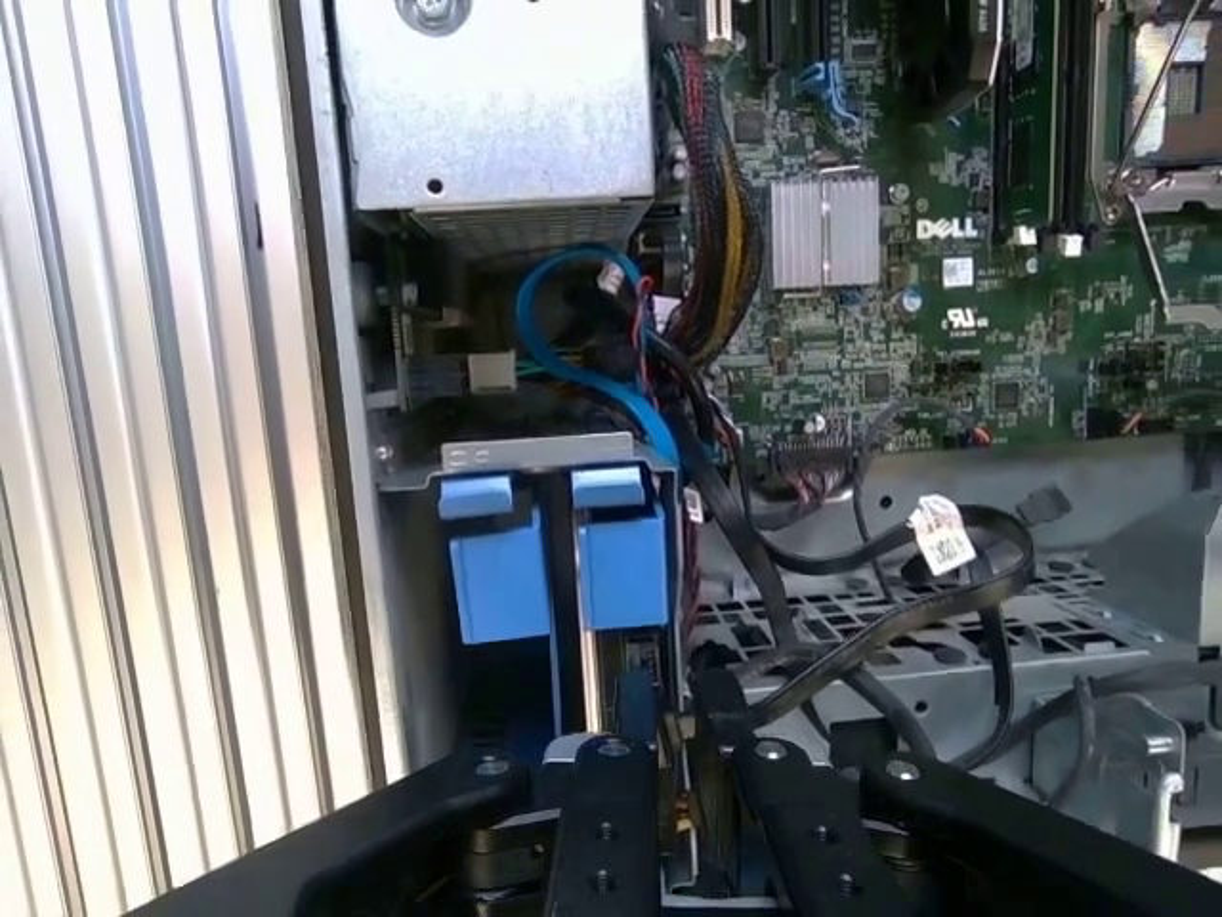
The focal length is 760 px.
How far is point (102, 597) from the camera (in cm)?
32.8
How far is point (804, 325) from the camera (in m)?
0.309
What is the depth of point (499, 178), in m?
0.156
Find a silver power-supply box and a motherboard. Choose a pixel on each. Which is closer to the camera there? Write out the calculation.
Silver power-supply box: pixel (503, 113), depth ≈ 15.4 cm
Motherboard: pixel (951, 258), depth ≈ 30.9 cm
Depths: 15.4 < 30.9
Closer: silver power-supply box
